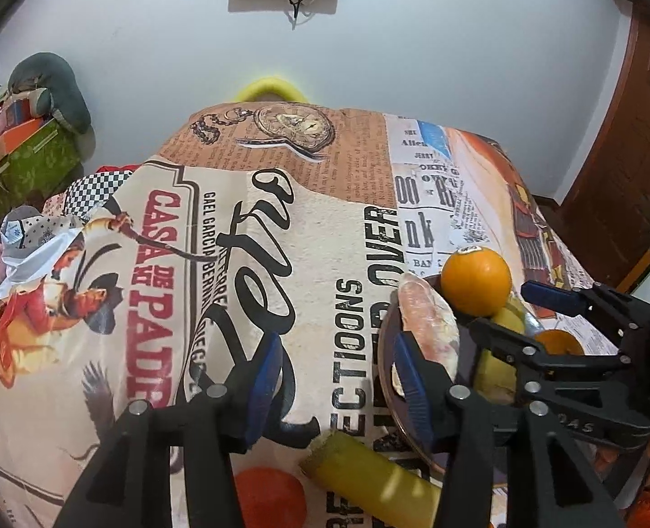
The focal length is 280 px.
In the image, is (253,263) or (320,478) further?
(253,263)

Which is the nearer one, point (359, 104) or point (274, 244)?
point (274, 244)

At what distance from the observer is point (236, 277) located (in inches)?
8.11

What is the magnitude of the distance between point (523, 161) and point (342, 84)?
124.8 centimetres

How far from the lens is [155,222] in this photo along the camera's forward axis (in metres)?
0.239

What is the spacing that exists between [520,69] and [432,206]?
138.4 centimetres

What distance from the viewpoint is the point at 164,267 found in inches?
8.38

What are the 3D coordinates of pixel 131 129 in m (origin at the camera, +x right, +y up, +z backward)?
(-0.896, 0.614, -0.934)

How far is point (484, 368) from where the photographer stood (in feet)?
0.534

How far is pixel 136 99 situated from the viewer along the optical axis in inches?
33.17

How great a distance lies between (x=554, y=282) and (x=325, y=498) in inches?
14.01

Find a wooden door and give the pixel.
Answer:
(646, 134)

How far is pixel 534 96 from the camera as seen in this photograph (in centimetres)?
100.6

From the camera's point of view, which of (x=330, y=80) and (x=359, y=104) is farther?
(x=359, y=104)

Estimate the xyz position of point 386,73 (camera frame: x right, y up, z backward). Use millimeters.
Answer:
(252, 817, -967)

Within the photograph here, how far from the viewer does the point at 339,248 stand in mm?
273

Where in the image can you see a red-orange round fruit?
[269,502]

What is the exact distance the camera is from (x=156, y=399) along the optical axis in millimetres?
153

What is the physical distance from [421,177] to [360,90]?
901 millimetres
